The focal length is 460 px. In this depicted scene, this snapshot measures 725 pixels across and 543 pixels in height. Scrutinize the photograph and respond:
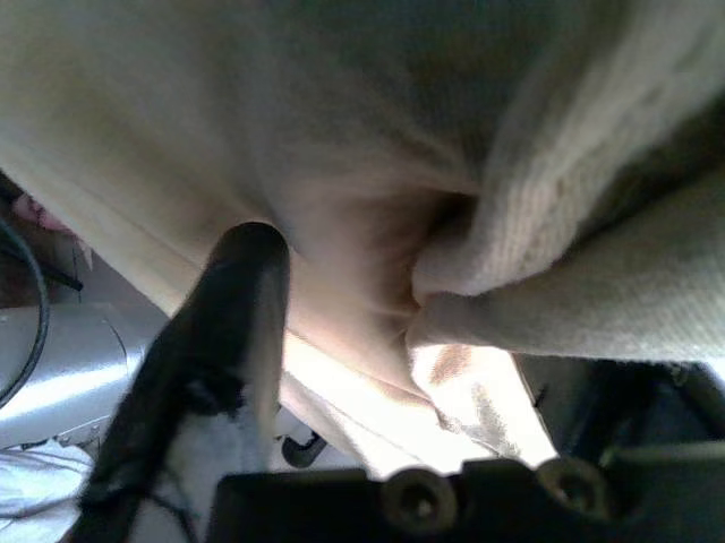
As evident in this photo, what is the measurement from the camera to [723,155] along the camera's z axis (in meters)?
0.075

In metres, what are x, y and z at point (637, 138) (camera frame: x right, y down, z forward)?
(0.044, -0.020, 0.073)

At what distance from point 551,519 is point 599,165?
0.054 meters

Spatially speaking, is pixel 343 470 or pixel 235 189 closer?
pixel 343 470

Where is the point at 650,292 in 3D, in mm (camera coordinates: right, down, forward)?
(47, 4, 74)

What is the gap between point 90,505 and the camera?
6.8 centimetres

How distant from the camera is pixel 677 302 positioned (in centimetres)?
7.2

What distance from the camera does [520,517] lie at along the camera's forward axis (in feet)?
0.185

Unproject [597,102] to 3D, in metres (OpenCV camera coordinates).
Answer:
(0.035, -0.025, 0.069)

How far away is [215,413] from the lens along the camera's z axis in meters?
0.083

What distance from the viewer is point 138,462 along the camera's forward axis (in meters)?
0.071

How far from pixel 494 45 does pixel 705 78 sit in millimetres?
31

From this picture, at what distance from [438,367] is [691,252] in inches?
2.25

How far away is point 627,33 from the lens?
6.2cm

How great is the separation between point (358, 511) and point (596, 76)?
0.069 meters

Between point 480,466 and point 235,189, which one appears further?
point 235,189

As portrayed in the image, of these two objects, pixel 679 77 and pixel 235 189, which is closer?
pixel 679 77

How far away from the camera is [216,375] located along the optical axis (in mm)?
84

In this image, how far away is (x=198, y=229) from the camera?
0.110 metres

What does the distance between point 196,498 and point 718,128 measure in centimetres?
10.2
